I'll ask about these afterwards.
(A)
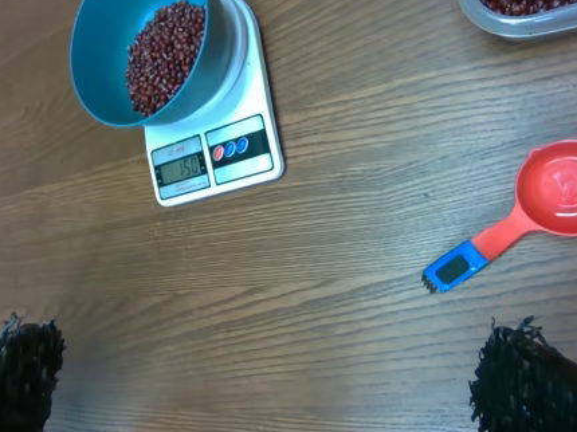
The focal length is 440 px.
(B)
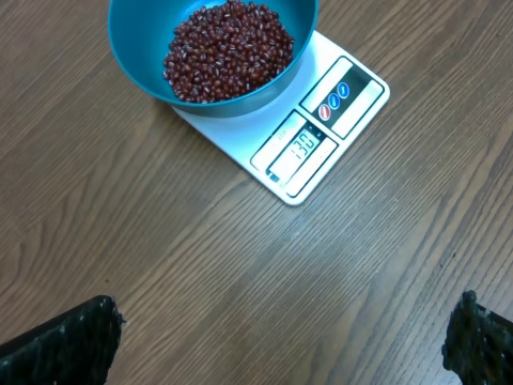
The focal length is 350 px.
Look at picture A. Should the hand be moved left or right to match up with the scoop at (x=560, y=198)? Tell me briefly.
Pretty sure it's right.
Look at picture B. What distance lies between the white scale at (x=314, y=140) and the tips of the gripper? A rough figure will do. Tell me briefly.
The fingertips are 0.25 metres from the white scale at (x=314, y=140).
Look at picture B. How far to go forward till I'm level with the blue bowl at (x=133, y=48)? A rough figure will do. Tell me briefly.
0.24 metres more.
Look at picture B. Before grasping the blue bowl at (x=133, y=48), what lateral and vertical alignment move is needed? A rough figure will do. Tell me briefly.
Move 0.13 metres left and 0.05 metres up.
